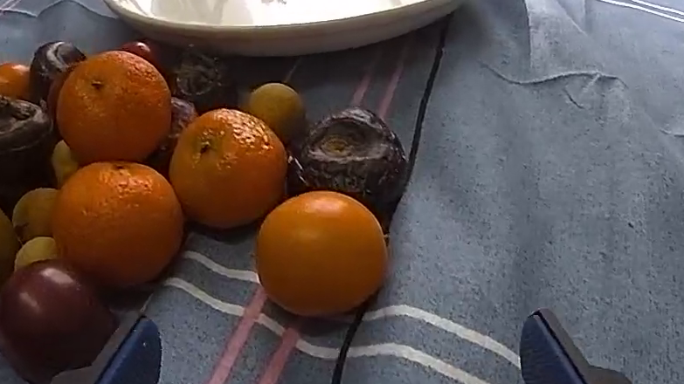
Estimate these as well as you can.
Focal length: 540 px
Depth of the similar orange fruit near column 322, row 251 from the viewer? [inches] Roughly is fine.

The similar orange fruit near column 322, row 251 sits about 6in away.

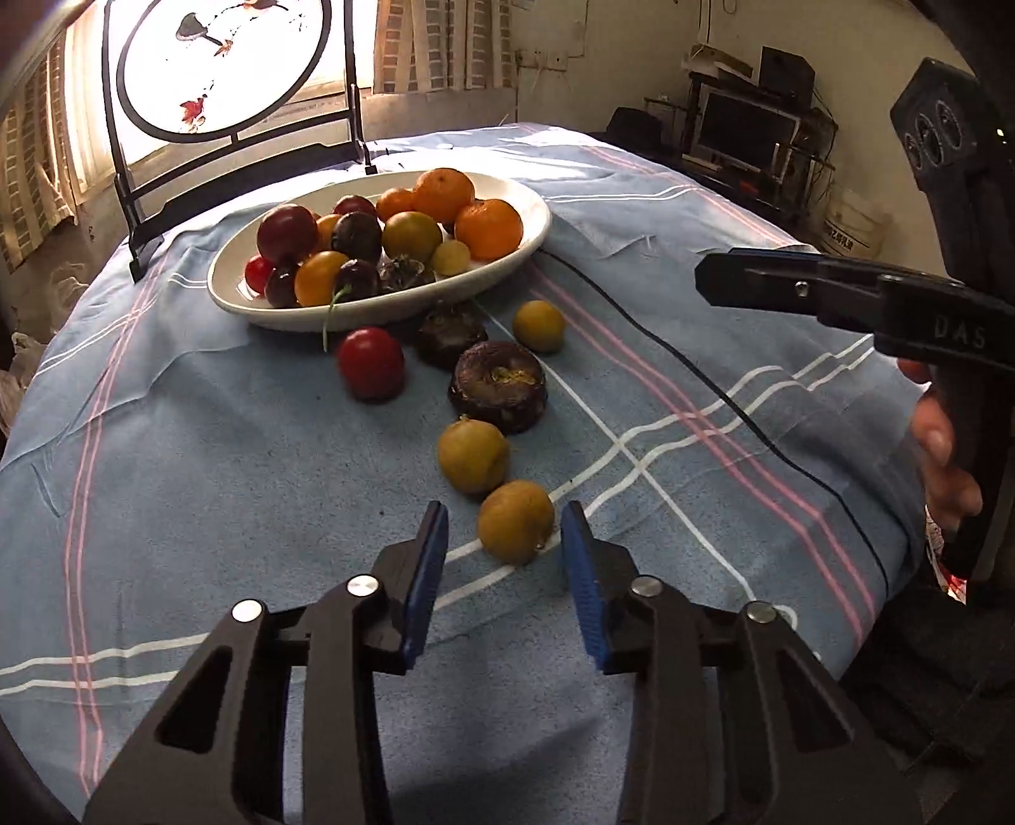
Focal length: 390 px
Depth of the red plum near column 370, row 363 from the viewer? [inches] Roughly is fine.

The red plum near column 370, row 363 sits about 6in away.

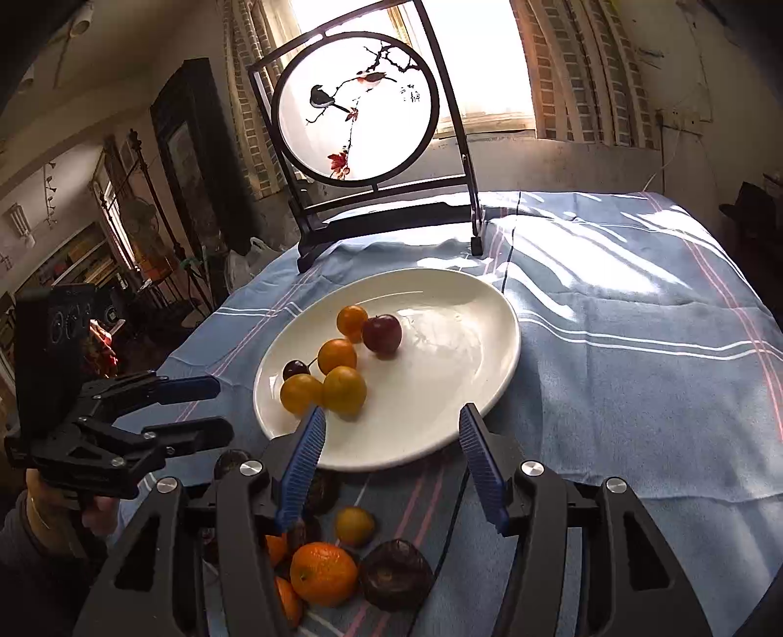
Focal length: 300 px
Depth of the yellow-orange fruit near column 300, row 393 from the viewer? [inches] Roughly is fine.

The yellow-orange fruit near column 300, row 393 sits about 10in away.

